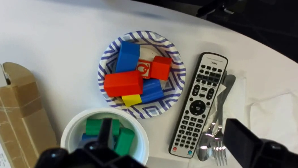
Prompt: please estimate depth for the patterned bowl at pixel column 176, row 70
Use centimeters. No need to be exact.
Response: It's 36 centimeters away.

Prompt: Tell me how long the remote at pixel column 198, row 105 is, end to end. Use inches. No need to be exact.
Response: Somewhere around 8 inches.

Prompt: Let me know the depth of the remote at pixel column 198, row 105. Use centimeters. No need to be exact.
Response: About 39 centimeters from the camera.

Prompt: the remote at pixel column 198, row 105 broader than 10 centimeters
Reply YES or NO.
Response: NO.

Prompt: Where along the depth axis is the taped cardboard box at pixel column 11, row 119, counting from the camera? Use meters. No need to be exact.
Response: Depth: 0.34 meters.

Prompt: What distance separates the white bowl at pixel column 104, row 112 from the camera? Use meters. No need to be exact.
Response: It's about 0.36 meters away.

